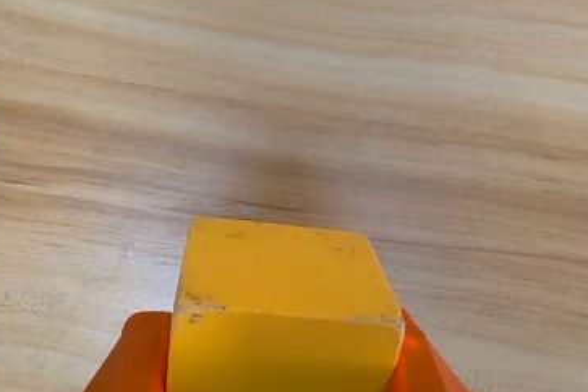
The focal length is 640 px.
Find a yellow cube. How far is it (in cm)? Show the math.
Location: (287, 336)
Edges: (170, 343), (394, 367)
Span in the image = sqrt((394 - 170)^2 + (367 - 343)^2) = 225 px
Physical span: about 4.3 cm
Depth = focal length * physical span / span in the image = 640 * 4.3 / 225 = 12.2 cm
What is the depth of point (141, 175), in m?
0.240
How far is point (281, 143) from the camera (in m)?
0.234
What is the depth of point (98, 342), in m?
0.256
